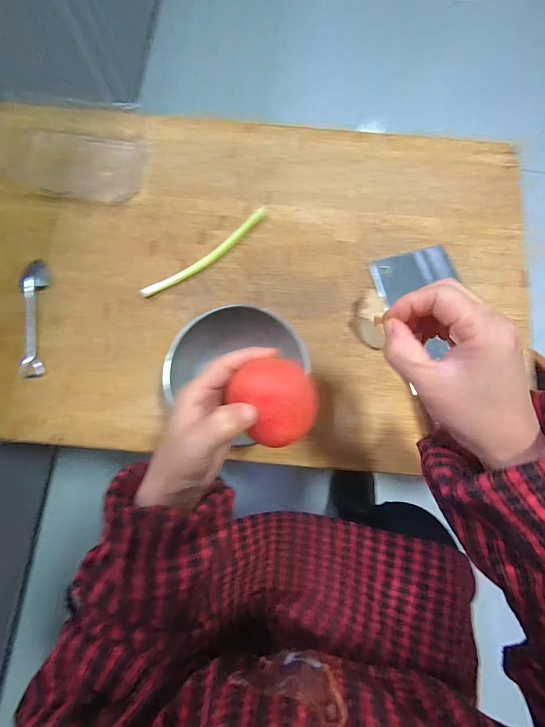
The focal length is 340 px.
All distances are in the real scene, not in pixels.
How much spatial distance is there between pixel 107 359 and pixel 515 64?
6.102ft

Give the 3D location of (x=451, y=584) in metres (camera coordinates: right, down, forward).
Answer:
(0.178, 0.220, 0.336)

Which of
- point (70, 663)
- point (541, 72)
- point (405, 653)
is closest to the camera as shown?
point (70, 663)

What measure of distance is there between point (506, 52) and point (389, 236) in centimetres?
154.4

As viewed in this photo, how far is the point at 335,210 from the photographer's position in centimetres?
44.6

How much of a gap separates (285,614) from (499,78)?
1940mm

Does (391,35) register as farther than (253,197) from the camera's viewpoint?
Yes

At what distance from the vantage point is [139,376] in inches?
15.96

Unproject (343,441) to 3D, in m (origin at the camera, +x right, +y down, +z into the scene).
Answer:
(0.082, 0.091, 0.391)

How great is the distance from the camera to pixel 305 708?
0.198m

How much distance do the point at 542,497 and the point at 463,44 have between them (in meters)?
1.848

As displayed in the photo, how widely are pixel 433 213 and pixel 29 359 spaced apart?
54.0 cm

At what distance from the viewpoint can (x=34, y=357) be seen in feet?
1.322

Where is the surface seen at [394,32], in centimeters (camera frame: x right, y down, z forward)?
(47.8, -129.9, 132.6)

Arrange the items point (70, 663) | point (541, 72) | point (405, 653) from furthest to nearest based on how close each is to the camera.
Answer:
point (541, 72), point (405, 653), point (70, 663)

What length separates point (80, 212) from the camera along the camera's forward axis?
442 millimetres

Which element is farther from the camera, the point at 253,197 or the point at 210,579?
the point at 253,197

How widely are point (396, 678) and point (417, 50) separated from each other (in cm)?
187.0

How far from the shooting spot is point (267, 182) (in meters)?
0.464

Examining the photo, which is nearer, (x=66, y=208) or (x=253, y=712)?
(x=253, y=712)

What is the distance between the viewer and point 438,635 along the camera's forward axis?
320mm

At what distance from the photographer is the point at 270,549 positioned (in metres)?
0.404

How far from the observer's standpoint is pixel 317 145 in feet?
1.543
